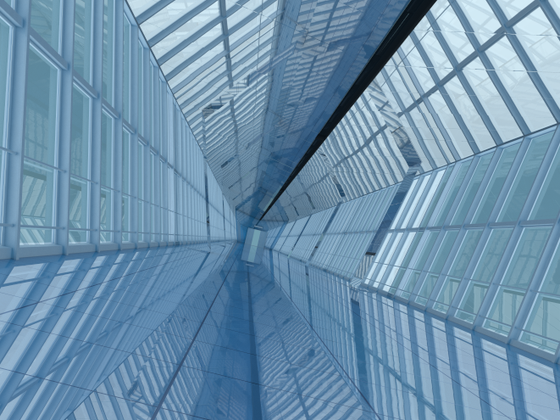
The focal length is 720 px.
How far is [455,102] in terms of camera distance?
13568 mm

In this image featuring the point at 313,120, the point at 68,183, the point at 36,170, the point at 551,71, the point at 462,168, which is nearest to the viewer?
the point at 68,183

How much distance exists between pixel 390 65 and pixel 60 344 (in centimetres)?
802

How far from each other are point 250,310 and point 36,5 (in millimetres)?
25219

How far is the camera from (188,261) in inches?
588

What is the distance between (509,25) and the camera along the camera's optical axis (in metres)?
8.51

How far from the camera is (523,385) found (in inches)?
282

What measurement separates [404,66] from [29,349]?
8364 mm

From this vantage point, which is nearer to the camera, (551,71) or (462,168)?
(551,71)

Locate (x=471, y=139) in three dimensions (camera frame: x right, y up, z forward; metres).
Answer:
(4.89, 1.76, 18.55)

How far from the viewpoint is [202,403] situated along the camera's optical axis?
3303mm

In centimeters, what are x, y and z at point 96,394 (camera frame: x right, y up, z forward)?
(-69, -65, 300)

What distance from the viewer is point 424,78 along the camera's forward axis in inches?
457

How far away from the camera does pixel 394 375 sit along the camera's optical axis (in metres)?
5.67

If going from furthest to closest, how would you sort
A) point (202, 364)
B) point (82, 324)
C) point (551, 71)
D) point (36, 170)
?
1. point (36, 170)
2. point (551, 71)
3. point (82, 324)
4. point (202, 364)

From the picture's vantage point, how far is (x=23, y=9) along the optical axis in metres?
7.28

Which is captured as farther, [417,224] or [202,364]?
[417,224]

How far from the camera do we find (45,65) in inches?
1038

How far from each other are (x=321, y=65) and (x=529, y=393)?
683 cm

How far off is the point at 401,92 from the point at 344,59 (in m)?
1.94

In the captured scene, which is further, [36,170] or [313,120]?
[36,170]

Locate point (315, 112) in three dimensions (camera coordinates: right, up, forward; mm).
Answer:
(801, 2142, 16214)

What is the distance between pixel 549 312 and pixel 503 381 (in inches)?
993
